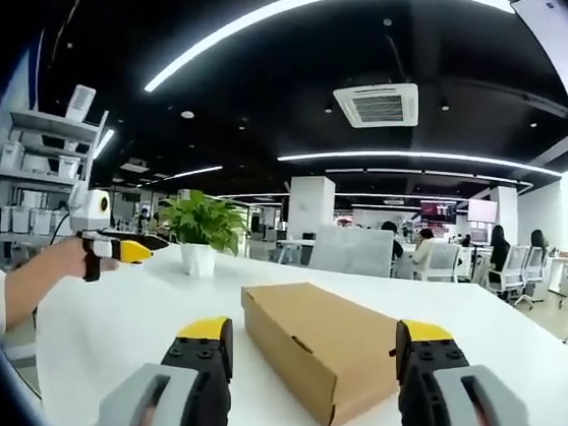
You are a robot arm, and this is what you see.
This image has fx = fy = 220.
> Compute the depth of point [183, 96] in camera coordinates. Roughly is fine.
2.5 metres.
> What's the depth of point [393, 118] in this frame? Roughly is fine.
2.3 metres.
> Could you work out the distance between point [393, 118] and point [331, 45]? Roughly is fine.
1.3 metres.
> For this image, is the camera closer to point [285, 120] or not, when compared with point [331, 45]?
No.
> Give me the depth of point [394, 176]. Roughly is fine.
4.8 metres.
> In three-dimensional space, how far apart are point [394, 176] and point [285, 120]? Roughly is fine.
3.2 metres.
